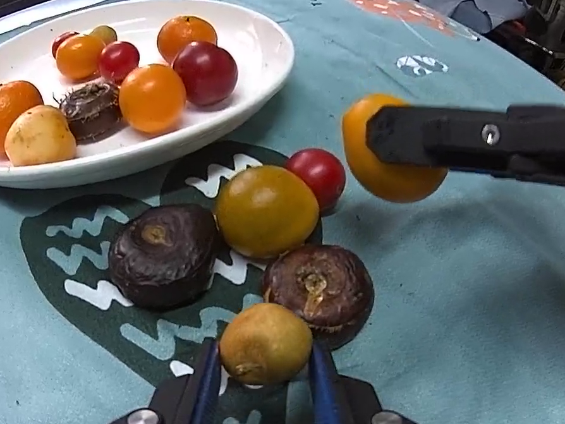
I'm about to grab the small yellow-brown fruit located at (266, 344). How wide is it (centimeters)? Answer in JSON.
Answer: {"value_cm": 2.7}
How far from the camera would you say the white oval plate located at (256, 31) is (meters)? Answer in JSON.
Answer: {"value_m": 0.269}
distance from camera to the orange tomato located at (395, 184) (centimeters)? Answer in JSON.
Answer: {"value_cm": 12.4}
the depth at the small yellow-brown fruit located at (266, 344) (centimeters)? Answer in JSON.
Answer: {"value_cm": 11.0}
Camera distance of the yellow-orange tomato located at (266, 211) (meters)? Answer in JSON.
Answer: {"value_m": 0.148}
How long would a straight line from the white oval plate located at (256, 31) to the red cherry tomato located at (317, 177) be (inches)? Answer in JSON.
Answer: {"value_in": 6.7}
